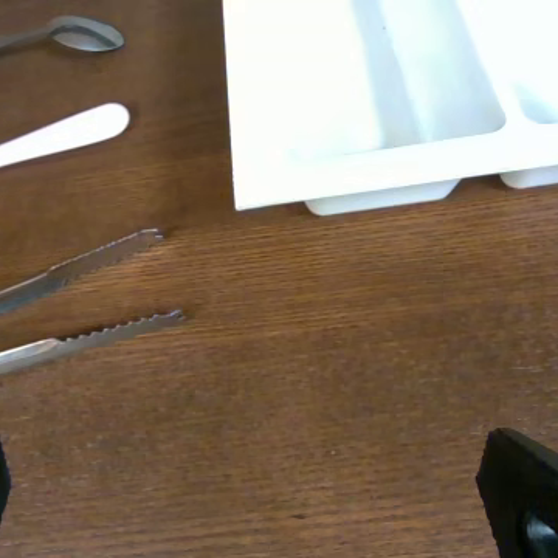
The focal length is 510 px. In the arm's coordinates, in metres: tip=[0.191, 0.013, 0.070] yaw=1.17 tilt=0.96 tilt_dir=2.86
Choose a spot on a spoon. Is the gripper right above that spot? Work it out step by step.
Spoon: pixel (84, 33)
Going straight down, the gripper lands at: (284, 496)
Gap right in the picture ≈ -0.107 m
Gap up in the picture ≈ 0.247 m
Picture right, in the arm's axes = (cos(yaw), sin(yaw)) = (cos(1.17), sin(1.17)) = (0.390, 0.921)
Picture up, in the arm's axes = (-sin(yaw), cos(yaw)) = (-0.921, 0.390)
Move = gap right × picture right + gap up × picture up = -0.107 × (0.390, 0.921) + 0.247 × (-0.921, 0.390) = (-0.269, -0.002) m
New position = tip + move = (0.191, 0.013) + (-0.269, -0.002) = (-0.078, 0.011) m
Distance to move = √((-0.269)² + (-0.002)²) = 0.269 m
Lined up (within 0.02 m)? 0.269 ≥ 0.02, so no
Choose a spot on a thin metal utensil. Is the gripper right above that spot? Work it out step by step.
Thin metal utensil: pixel (47, 349)
Going straight down, the gripper lands at: (284, 496)
Gap right in the picture ≈ -0.093 m
Gap up in the picture ≈ 0.055 m
Picture right, in the arm's axes = (cos(yaw), sin(yaw)) = (cos(1.17), sin(1.17)) = (0.390, 0.921)
Picture up, in the arm's axes = (-sin(yaw), cos(yaw)) = (-0.921, 0.390)
Move = gap right × picture right + gap up × picture up = -0.093 × (0.390, 0.921) + 0.055 × (-0.921, 0.390) = (-0.087, -0.064) m
New position = tip + move = (0.191, 0.013) + (-0.087, -0.064) = (0.104, -0.051) m
Distance to move = √((-0.087)² + (-0.064)²) = 0.108 m
Lined up (within 0.02 m)? 0.108 ≥ 0.02, so no
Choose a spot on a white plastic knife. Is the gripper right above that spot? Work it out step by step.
White plastic knife: pixel (98, 124)
Going straight down, the gripper lands at: (284, 496)
Gap right in the picture ≈ -0.088 m
Gap up in the picture ≈ 0.174 m
Picture right, in the arm's axes = (cos(yaw), sin(yaw)) = (cos(1.17), sin(1.17)) = (0.390, 0.921)
Picture up, in the arm's axes = (-sin(yaw), cos(yaw)) = (-0.921, 0.390)
Move = gap right × picture right + gap up × picture up = -0.088 × (0.390, 0.921) + 0.174 × (-0.921, 0.390) = (-0.195, -0.013) m
New position = tip + move = (0.191, 0.013) + (-0.195, -0.013) = (-0.004, 0.000) m
Distance to move = √((-0.195)² + (-0.013)²) = 0.195 m
Lined up (within 0.02 m)? 0.195 ≥ 0.02, so no
